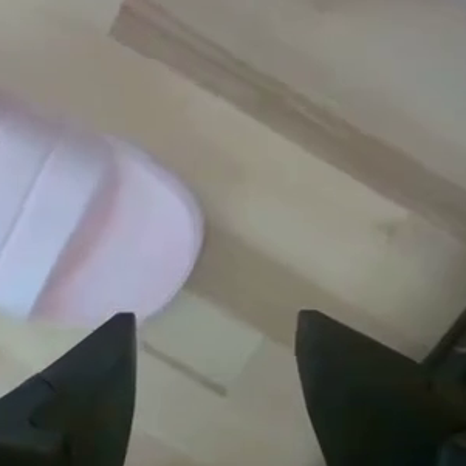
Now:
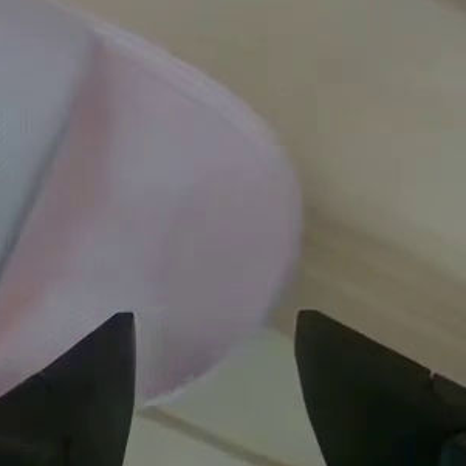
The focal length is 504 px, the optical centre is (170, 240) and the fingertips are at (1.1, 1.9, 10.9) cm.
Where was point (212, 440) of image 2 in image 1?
[162, 356]
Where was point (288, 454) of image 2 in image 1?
[207, 369]
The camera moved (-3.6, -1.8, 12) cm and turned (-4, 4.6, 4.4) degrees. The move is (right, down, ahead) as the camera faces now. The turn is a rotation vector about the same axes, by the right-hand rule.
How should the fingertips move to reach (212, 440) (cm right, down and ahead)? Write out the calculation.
Match in image 1: (162, 356)
Lens distortion: small
Corrected for the turn = (162, 356) rotated by (4, -4.6, -4.4) degrees = (129, 322)
Parallax in y = 322 - 440 = -118 px
Pixels from centre = 322 - 240 = 82 px
Depth = (focal length × move down - pixels from centre × move ahead) / parallax = (504 × (-1.8) - 82 × 12) / (-118) = (-907.2 - 984) / (-118) = -1891.2 / (-118) = 16.0 cm
Right of the camera = (x - centre x) × depth / focal length = (212 - 170) × 16.0 / 504 = 1.3 cm
Down from the camera = (y - centre y) × depth / focal length = (440 - 240) × 16.0 / 504 = 6.3 cm
Offset = (right, down, depth) - fingertips = (1.3, 6.3, 16.0) - (1.1, 1.9, 10.9) = (0.2, 4.4, 5.1) cm
Is that point where the fingertips would close? no
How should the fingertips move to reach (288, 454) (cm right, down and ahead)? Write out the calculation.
Match in image 1: (207, 369)
Lens distortion: small
Corrected for the turn = (207, 369) rotated by (4, -4.6, -4.4) degrees = (175, 330)
Parallax in y = 330 - 454 = -124 px
Pixels from centre = 330 - 240 = 90 px
Depth = (focal length × move down - pixels from centre × move ahead) / parallax = (504 × (-1.8) - 90 × 12) / (-124) = (-907.2 - 1080) / (-124) = -1987.2 / (-124) = 16.0 cm
Right of the camera = (x - centre x) × depth / focal length = (288 - 170) × 16.0 / 504 = 3.7 cm
Down from the camera = (y - centre y) × depth / focal length = (454 - 240) × 16.0 / 504 = 6.8 cm
Offset = (right, down, depth) - fingertips = (3.7, 6.8, 16.0) - (1.1, 1.9, 10.9) = (2.6, 4.9, 5.1) cm
Is that point where the fingertips would close? no
